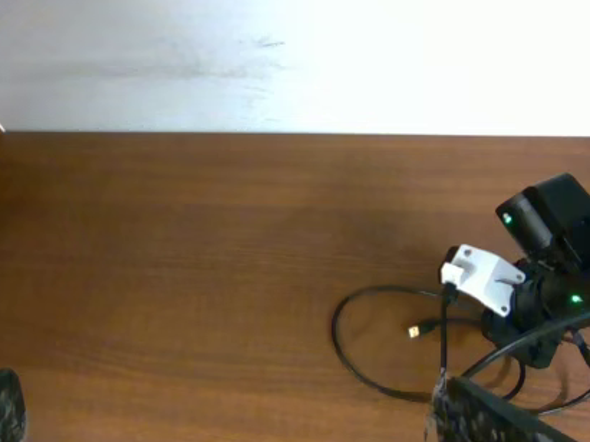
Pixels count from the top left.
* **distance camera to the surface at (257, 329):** 60.3 cm.
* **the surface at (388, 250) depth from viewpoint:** 66.4 cm.
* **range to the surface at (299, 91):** 72.0 cm.
